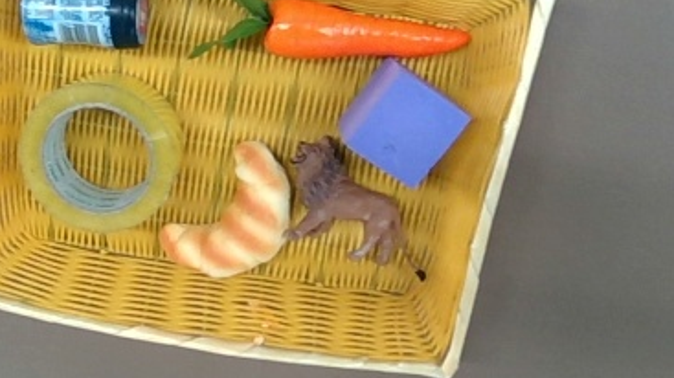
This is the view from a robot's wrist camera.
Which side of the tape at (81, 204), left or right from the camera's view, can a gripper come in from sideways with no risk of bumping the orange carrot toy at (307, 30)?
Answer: Left
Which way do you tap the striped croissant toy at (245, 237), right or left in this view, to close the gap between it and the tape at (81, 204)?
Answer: Left
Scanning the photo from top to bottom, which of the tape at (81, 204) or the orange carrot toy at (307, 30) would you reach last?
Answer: The tape
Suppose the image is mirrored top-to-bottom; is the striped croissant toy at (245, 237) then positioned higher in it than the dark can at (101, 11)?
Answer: Yes
